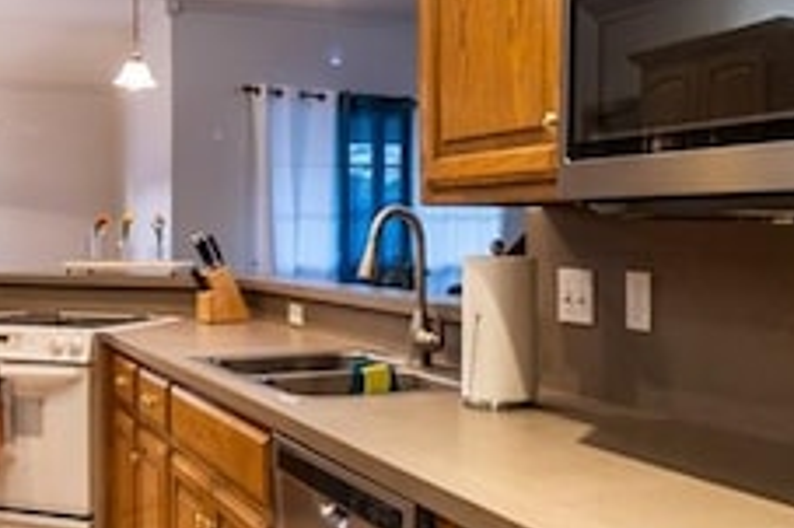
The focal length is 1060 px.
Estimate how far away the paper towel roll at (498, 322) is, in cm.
202.9
